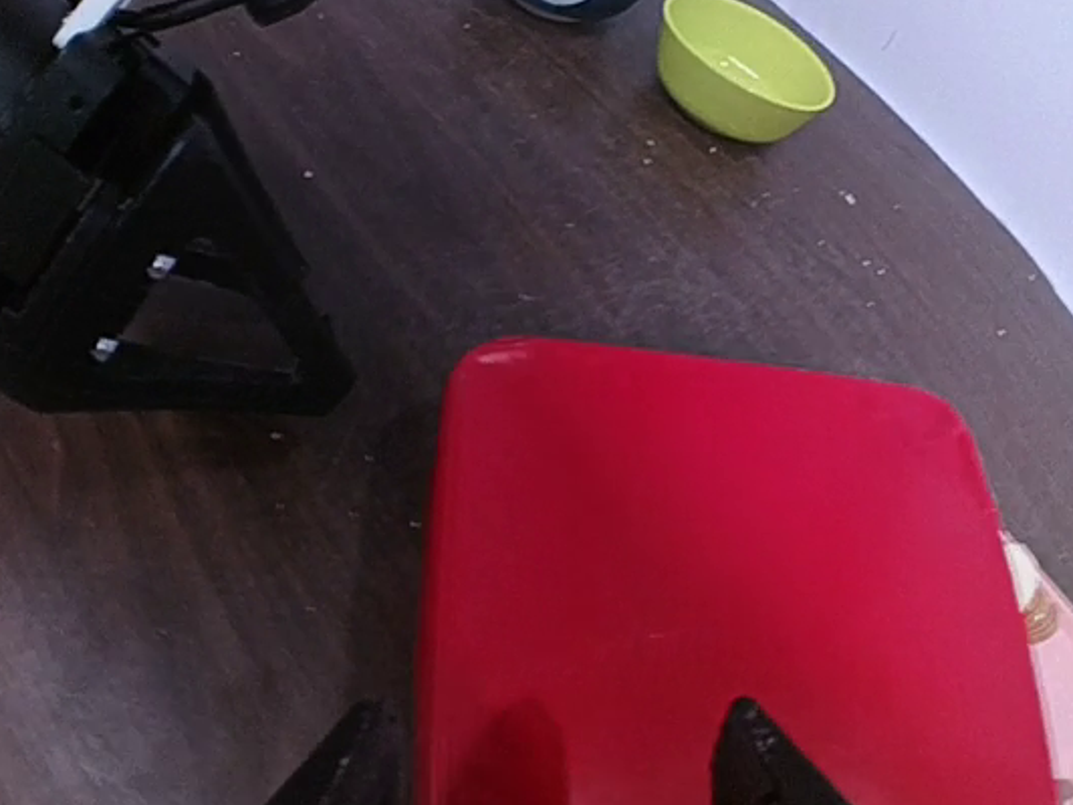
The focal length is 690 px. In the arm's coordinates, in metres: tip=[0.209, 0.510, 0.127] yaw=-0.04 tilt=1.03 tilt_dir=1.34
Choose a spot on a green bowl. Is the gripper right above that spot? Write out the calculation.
Green bowl: pixel (743, 53)
Going straight down, the gripper lands at: (492, 743)
Offset right in the picture ≈ 0.162 m
Offset up in the picture ≈ 0.389 m
Picture right, in the arm's axes = (cos(yaw), sin(yaw)) = (cos(-0.04), sin(-0.04)) = (0.999, -0.040)
Picture up, in the arm's axes = (-sin(yaw), cos(yaw)) = (0.040, 0.999)
Move = offset right × picture right + offset up × picture up = 0.162 × (0.999, -0.040) + 0.389 × (0.040, 0.999) = (0.177, 0.382) m
New position = tip + move = (0.209, 0.510) + (0.177, 0.382) = (0.386, 0.892) m
Distance to move = √(0.177² + 0.382²) = 0.421 m
Lined up (within 0.02 m)? 0.421 ≥ 0.02, so no
